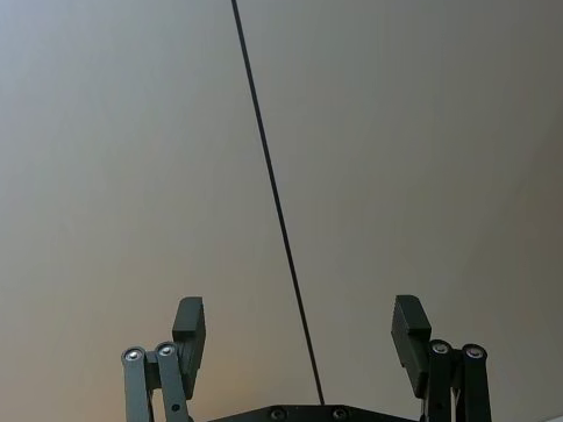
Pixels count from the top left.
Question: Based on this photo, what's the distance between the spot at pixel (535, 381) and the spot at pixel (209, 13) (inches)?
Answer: About 19.6 in apart.

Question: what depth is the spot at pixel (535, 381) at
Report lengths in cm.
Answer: About 49.4 cm from the camera.

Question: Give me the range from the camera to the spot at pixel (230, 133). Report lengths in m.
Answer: The camera is 0.400 m from the spot at pixel (230, 133).

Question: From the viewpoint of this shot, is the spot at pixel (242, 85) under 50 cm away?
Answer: yes

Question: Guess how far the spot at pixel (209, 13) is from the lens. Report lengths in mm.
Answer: Somewhere near 380 mm.

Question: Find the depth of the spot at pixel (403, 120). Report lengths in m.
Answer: It's roughly 0.420 m from the lens.

